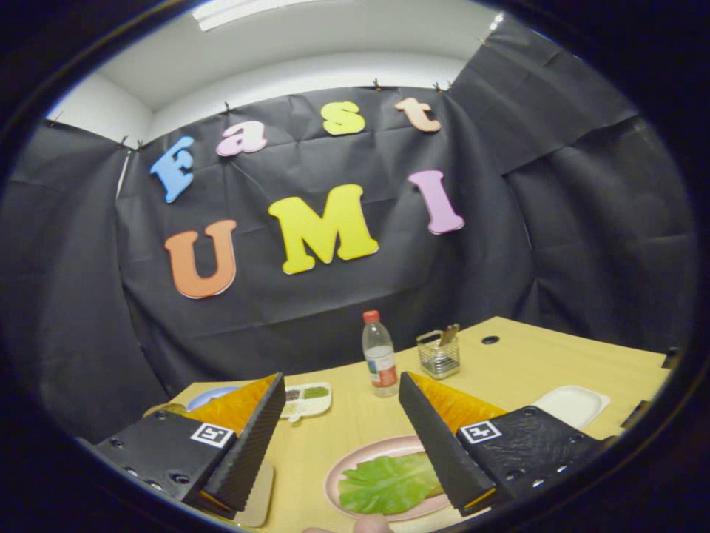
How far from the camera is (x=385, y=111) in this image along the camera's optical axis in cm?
93.1

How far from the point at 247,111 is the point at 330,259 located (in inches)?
37.46

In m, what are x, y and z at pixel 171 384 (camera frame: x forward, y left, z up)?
(0.653, 0.780, -0.577)

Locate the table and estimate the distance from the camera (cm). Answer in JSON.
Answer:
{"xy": [519, 355], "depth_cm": 45.1}

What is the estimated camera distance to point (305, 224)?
2.784ft

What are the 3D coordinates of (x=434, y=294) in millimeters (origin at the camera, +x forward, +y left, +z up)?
(908, -317, -125)

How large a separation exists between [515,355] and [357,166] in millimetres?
937

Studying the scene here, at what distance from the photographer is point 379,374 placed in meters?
0.456

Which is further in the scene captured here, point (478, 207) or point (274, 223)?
point (478, 207)

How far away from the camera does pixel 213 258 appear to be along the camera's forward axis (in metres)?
0.774

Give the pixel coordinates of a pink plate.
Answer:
(379, 448)

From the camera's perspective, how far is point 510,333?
0.608m

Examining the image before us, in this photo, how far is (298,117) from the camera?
0.864 m

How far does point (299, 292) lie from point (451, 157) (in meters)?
0.953

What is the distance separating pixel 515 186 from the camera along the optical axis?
88.0 centimetres

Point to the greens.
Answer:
[386,485]

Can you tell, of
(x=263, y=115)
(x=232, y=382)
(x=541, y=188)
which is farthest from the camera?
(x=263, y=115)

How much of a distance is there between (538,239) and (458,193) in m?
0.457

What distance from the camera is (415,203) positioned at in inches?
35.97

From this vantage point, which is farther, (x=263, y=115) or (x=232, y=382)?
(x=263, y=115)
